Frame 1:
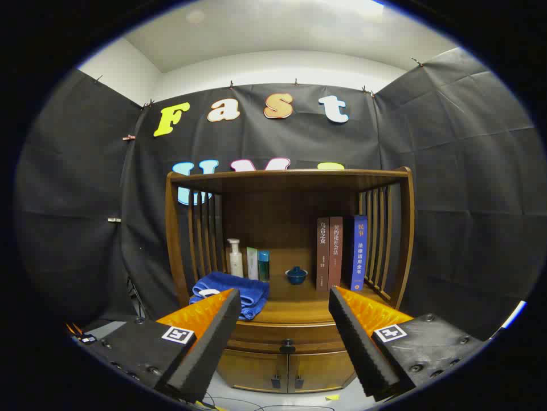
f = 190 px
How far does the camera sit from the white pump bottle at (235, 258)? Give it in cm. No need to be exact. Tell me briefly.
Around 61cm.
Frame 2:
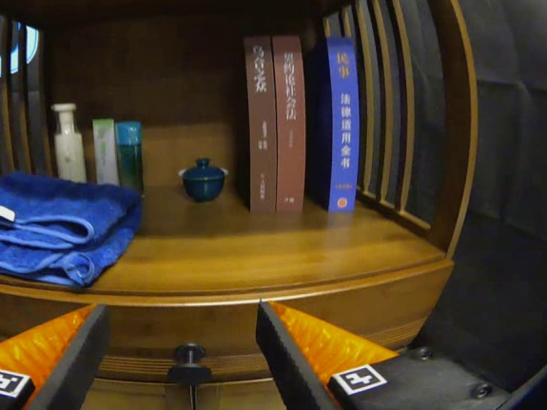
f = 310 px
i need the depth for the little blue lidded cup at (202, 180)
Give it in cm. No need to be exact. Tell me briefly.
Roughly 43cm.
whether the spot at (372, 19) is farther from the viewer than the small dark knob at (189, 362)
Yes.
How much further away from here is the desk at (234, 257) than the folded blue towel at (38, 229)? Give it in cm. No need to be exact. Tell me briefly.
Around 8cm, I think.
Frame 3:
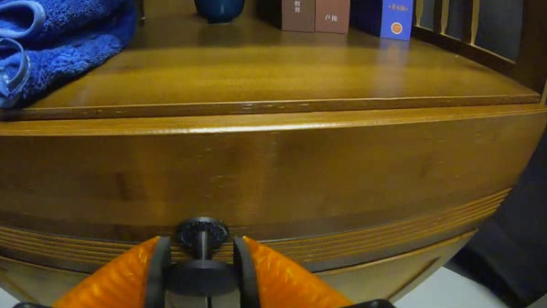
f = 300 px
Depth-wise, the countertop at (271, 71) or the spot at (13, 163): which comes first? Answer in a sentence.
That's the spot at (13, 163).
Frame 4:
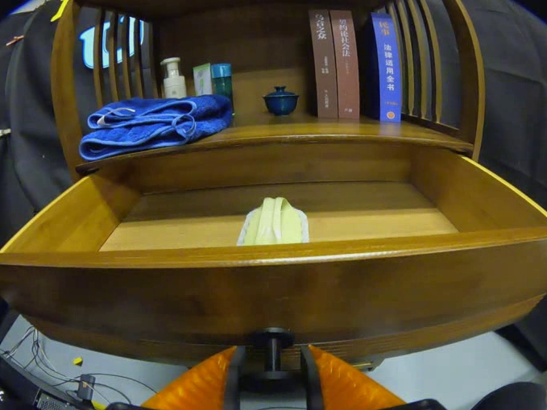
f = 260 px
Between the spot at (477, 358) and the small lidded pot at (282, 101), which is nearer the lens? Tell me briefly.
the small lidded pot at (282, 101)
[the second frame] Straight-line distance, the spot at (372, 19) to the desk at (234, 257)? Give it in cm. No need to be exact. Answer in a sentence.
I get 41cm.
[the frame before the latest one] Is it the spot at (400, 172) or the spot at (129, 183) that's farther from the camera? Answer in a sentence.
That would be the spot at (400, 172).
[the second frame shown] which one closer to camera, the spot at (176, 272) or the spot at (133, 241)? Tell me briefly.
Going with the spot at (176, 272).
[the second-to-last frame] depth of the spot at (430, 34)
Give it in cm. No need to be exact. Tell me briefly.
Looks like 29cm.
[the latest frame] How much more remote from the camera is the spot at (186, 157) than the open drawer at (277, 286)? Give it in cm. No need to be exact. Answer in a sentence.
The spot at (186, 157) sits 31cm further back.
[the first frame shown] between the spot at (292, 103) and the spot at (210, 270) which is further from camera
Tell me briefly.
The spot at (292, 103), I'd say.
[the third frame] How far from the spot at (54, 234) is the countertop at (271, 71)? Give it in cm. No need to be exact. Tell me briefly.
Approximately 16cm.
